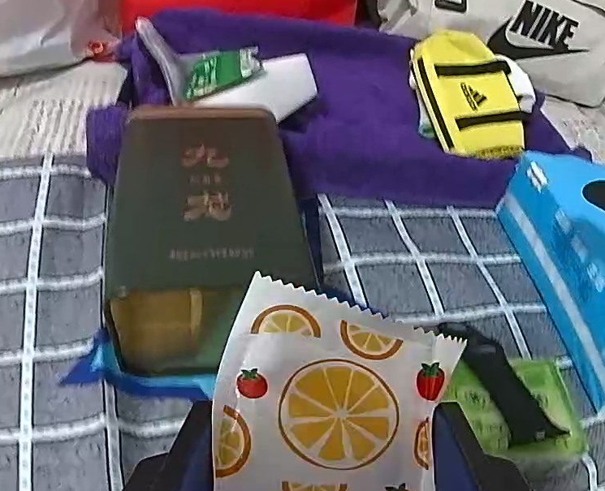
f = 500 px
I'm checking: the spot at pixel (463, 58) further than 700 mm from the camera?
No.
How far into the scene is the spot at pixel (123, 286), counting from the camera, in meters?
About 0.165 m.
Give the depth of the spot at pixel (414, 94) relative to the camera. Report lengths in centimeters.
About 41.2 cm.
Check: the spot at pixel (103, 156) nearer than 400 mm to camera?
Yes.
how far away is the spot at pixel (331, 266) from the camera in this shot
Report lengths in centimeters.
About 26.6 cm.
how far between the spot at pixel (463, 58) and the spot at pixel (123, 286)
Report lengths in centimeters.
About 31.3 cm.
